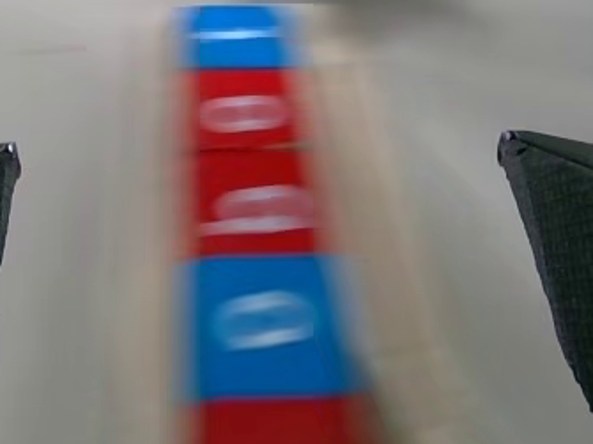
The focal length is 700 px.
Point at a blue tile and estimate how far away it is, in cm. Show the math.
Position in the image: (264, 336)
Edges: (185, 328), (341, 325)
Apparent size = sqrt((341 - 185)**2 + (328 - 325)**2) = 156 px
True size ~ 3.2 cm
Depth = focal length * true size / apparent size = 700 * 3.2 / 156 = 14.4 cm
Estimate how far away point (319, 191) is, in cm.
17.3
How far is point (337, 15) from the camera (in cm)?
23.2
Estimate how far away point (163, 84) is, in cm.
20.7
